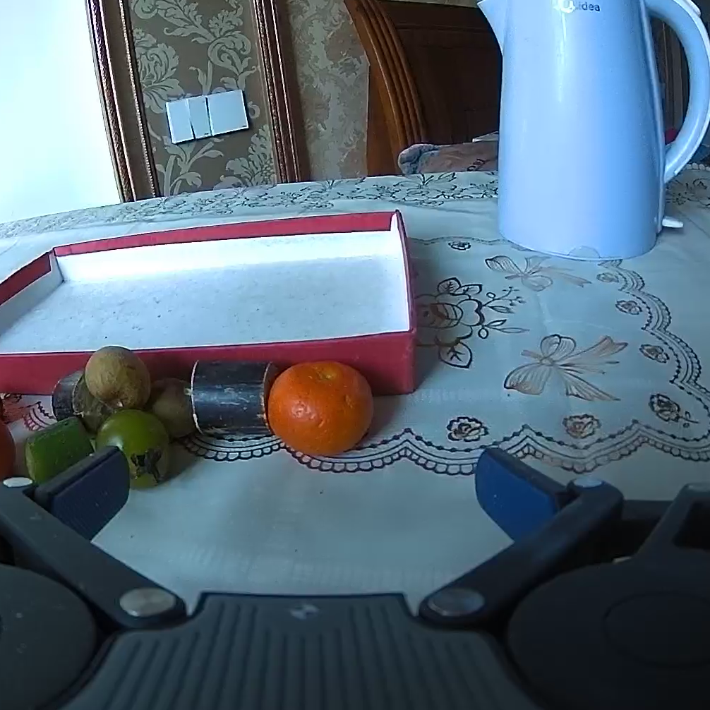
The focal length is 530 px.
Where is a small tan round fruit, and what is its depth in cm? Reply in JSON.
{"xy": [115, 374], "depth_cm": 21.6}
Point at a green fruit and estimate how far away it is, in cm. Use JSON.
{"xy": [139, 435], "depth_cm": 20.6}
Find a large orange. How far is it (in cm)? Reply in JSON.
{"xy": [319, 406], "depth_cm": 20.9}
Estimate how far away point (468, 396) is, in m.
0.242
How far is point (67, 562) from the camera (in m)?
0.063
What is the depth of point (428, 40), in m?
1.232
